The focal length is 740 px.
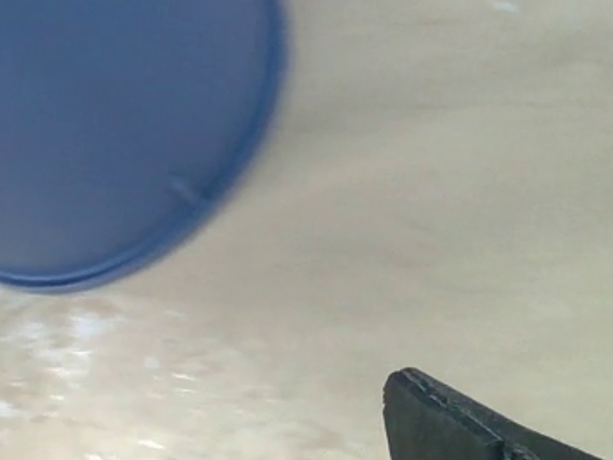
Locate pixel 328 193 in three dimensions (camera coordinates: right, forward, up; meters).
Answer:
(0.009, 0.358, 0.017)

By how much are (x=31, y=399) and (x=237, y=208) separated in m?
0.144

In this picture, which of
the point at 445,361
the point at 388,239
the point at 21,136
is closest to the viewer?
the point at 21,136

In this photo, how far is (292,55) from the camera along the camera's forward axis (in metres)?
0.392

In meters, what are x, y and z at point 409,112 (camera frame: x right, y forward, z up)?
(0.045, 0.362, 0.053)

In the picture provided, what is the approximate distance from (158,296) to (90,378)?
0.054m

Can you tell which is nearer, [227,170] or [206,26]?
[206,26]

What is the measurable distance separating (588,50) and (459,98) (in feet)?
0.177

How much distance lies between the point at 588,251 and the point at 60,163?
0.216 meters

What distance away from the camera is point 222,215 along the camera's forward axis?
1.213 ft

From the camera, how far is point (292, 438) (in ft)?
1.047

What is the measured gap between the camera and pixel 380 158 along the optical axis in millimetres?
357

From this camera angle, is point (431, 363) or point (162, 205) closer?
point (431, 363)

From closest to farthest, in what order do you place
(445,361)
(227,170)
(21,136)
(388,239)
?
(21,136) < (445,361) < (388,239) < (227,170)

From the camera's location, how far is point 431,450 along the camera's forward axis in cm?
12.7

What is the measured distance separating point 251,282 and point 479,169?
112 millimetres

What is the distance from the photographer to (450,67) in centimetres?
36.4

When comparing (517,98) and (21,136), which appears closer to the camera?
(21,136)

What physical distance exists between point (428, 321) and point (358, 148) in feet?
0.297

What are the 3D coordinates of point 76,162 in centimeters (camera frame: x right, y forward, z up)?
(-9.8, 30.8, 2.9)

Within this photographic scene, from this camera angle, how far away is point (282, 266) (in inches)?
13.80

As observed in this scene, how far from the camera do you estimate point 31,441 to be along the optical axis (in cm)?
35.2

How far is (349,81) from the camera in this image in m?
0.378
